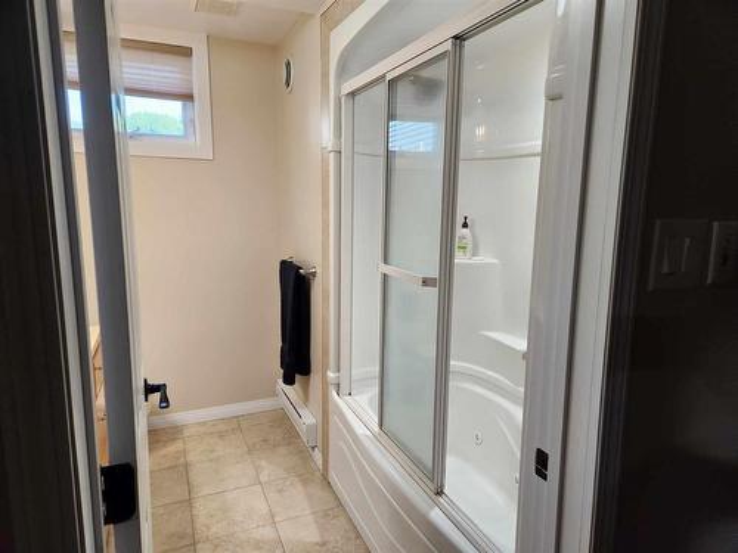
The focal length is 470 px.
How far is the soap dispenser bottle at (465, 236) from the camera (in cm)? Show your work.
Edge pixels: (465, 215), (464, 258)
Physical size ≈ 22.4 cm
Apparent size = sqrt((465 - 464)^2 + (258 - 215)^2) = 43 px
Depth = focal length * physical size / apparent size = 470 * 22.4 / 43 = 244.8 cm
